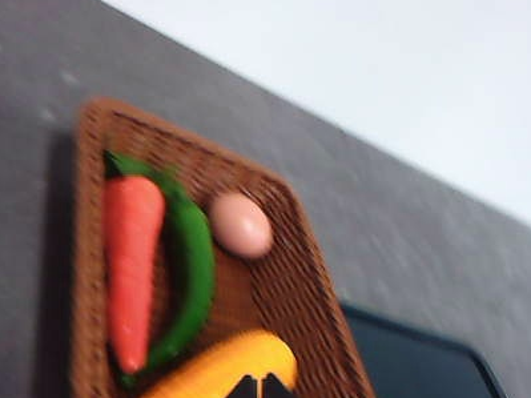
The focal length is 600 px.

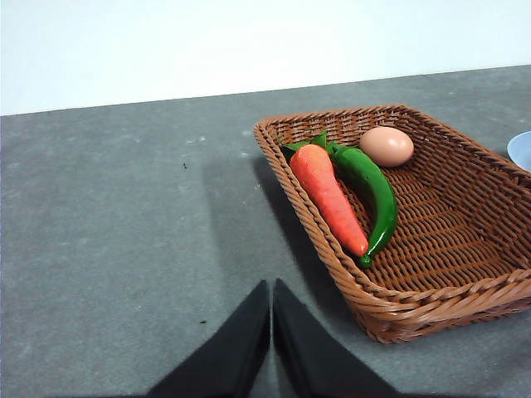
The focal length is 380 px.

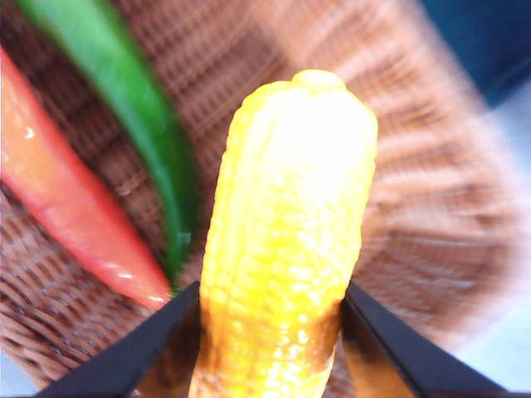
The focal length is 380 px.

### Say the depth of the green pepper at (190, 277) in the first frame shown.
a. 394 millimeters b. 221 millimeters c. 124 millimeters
a

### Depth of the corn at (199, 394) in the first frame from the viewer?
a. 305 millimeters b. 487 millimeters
a

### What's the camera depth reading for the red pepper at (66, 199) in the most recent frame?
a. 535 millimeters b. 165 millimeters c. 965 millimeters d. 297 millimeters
b

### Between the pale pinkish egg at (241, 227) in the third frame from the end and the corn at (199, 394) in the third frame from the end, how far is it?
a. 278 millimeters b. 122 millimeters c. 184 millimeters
c

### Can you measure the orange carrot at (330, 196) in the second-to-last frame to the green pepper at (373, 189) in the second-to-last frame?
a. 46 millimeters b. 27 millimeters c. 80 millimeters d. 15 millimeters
a

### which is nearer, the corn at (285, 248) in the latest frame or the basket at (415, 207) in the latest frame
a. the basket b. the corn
b

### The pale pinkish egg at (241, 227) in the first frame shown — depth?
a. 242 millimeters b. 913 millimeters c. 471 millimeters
c

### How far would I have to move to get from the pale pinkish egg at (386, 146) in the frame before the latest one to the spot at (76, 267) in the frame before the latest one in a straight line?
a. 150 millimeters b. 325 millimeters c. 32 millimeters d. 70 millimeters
b

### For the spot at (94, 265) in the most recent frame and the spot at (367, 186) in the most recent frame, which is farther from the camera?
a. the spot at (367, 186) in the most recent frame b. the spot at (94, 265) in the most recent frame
b

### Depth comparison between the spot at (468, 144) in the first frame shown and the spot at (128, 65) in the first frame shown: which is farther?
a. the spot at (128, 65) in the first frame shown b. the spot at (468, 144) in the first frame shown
b

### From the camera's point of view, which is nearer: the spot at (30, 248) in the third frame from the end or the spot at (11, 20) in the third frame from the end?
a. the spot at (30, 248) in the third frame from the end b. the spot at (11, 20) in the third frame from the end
a

